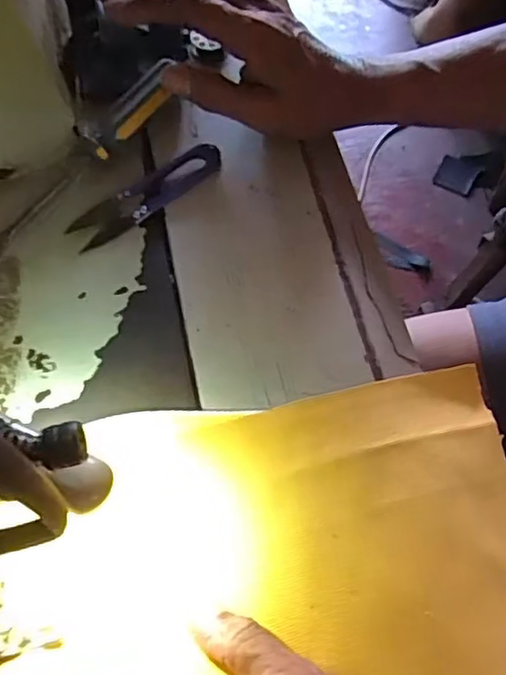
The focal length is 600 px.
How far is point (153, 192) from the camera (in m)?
0.353
